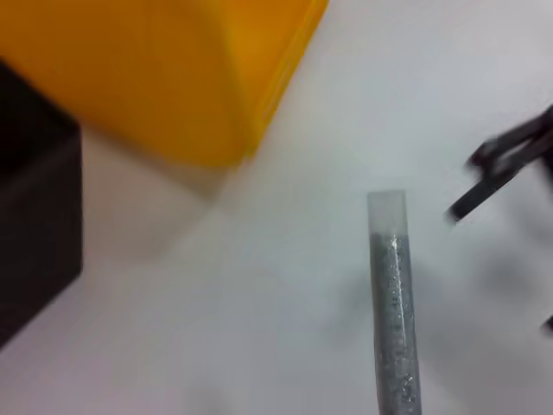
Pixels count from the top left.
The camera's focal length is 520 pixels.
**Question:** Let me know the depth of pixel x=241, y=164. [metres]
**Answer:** 0.304 m

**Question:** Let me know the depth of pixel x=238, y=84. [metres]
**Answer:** 0.225 m

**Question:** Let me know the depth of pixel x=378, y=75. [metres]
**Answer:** 0.370 m

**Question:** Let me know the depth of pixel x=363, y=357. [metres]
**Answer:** 0.271 m

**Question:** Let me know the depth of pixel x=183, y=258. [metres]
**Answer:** 0.268 m

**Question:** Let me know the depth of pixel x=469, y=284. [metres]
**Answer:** 0.312 m

